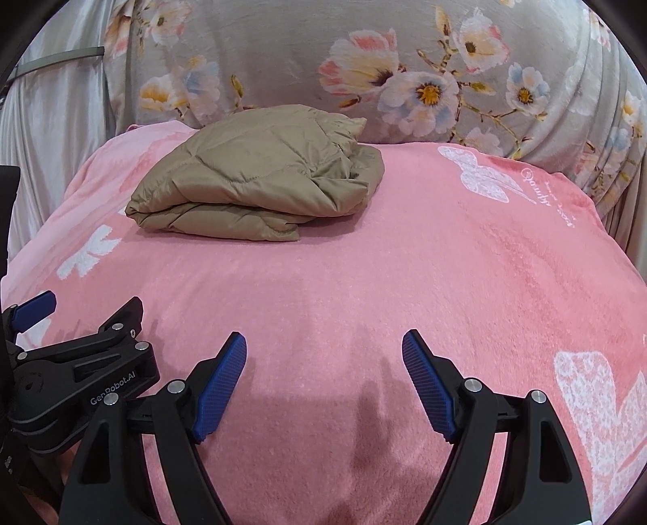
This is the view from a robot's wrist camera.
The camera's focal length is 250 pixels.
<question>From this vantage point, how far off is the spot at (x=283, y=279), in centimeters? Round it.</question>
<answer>Approximately 20 cm</answer>
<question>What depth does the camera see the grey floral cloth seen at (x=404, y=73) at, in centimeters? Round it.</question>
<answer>Approximately 42 cm</answer>
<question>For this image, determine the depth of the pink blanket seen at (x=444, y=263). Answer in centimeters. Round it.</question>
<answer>Approximately 22 cm</answer>
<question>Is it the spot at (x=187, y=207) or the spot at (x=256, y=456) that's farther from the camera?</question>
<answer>The spot at (x=187, y=207)</answer>
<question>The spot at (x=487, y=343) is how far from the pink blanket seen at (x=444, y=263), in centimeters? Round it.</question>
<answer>Approximately 9 cm</answer>
